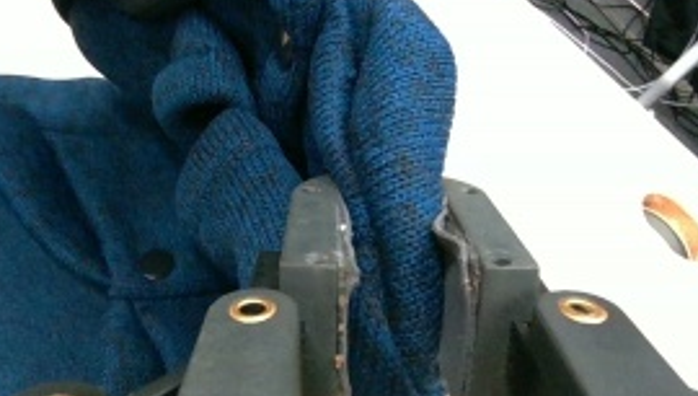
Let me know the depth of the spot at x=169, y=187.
The camera is 21.7 centimetres from the spot at x=169, y=187.
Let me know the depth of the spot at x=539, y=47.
The camera is 41.0 centimetres from the spot at x=539, y=47.
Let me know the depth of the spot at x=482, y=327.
The camera is 7.4 centimetres from the spot at x=482, y=327.
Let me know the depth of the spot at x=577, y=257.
The camera is 29.4 centimetres from the spot at x=577, y=257.
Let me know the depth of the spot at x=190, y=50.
The camera is 12.9 centimetres from the spot at x=190, y=50.
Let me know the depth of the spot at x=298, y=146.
The camera is 11.6 centimetres from the spot at x=298, y=146.
